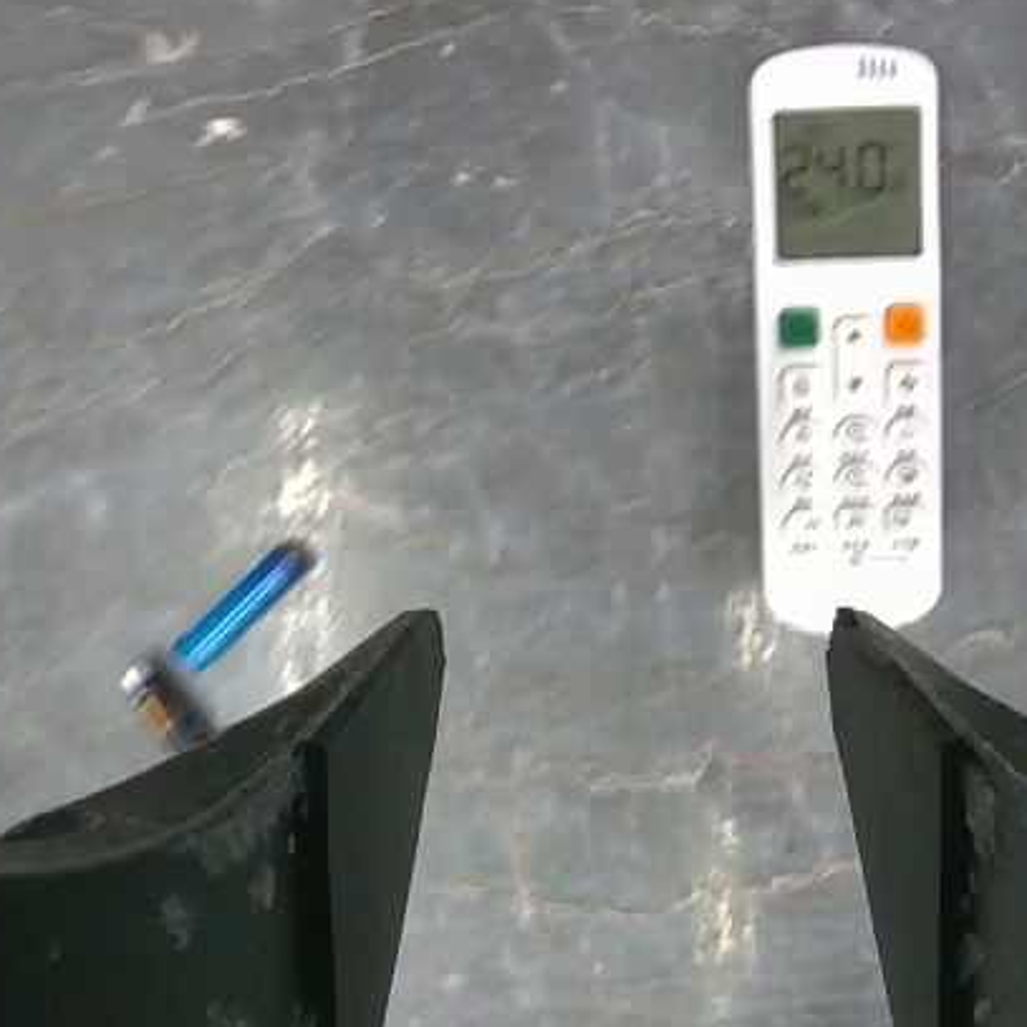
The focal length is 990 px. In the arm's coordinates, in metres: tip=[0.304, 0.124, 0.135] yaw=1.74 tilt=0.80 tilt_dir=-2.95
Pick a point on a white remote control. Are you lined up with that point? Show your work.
White remote control: pixel (844, 112)
Spot straight below the gripper: (645, 538)
Error right in the picture: about 0.050 m
Error up in the picture: about 0.107 m
Picture right, in the arm's axes = (cos(yaw), sin(yaw)) = (cos(1.74), sin(1.74)) = (-0.168, 0.986)
Picture up, in the arm's axes = (-sin(yaw), cos(yaw)) = (-0.986, -0.168)
Move = error right * picture right + error up * picture up = 0.050 * (-0.168, 0.986) + 0.107 * (-0.986, -0.168) = (-0.114, 0.031) m
New position = tip + move = (0.304, 0.124) + (-0.114, 0.031) = (0.190, 0.155) m
Distance to move = sqrt((-0.114)^2 + 0.031^2) = 0.118 m
Lined up (within 0.02 m)? 0.118 >= 0.02, so no
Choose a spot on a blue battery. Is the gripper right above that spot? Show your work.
Blue battery: pixel (200, 647)
Spot straight below the gripper: (645, 538)
Error right in the picture: about -0.121 m
Error up in the picture: about -0.028 m
Picture right, in the arm's axes = (cos(yaw), sin(yaw)) = (cos(1.74), sin(1.74)) = (-0.168, 0.986)
Picture up, in the arm's axes = (-sin(yaw), cos(yaw)) = (-0.986, -0.168)
Move = error right * picture right + error up * picture up = -0.121 * (-0.168, 0.986) + (-0.028) * (-0.986, -0.168) = (0.048, -0.115) m
New position = tip + move = (0.304, 0.124) + (0.048, -0.115) = (0.352, 0.009) m
Distance to move = sqrt(0.048^2 + (-0.115)^2) = 0.125 m
Lined up (within 0.02 m)? 0.125 >= 0.02, so no
